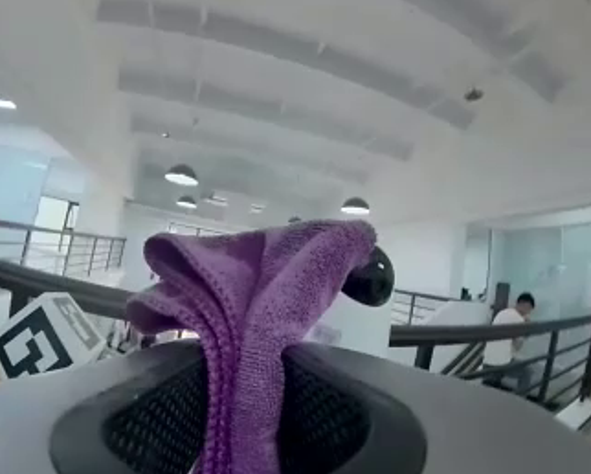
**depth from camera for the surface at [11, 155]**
Approx. 152.6 inches.

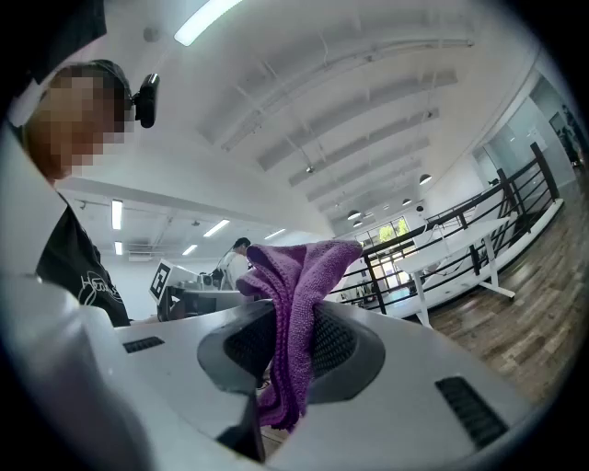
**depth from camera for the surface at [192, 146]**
Approx. 71.4 inches.

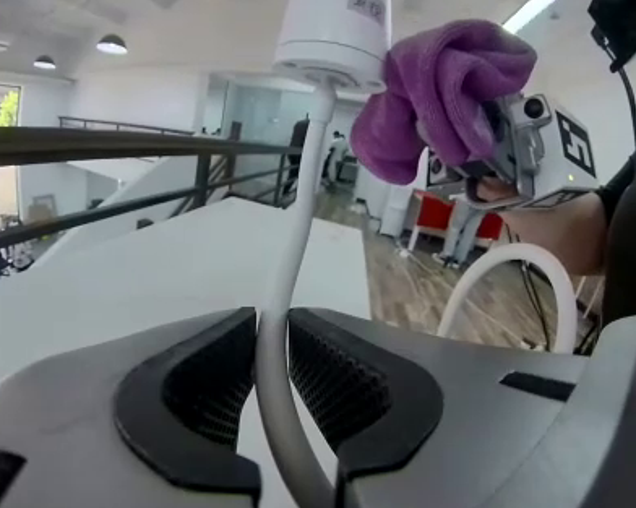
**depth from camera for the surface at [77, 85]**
Approx. 156.2 inches.

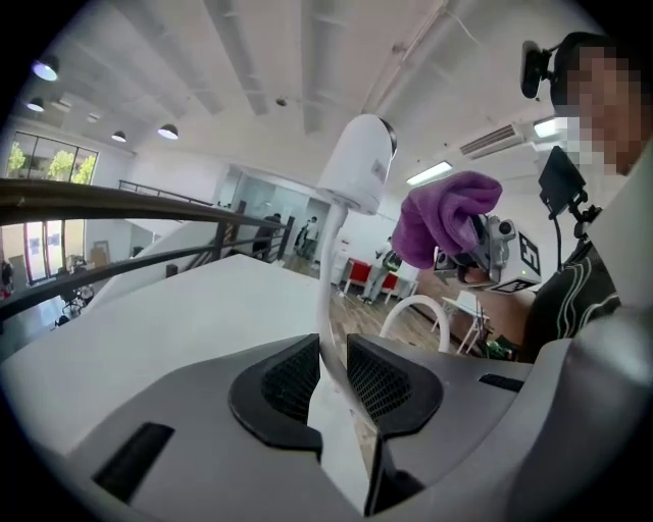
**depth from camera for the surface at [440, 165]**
Approx. 88.9 inches.

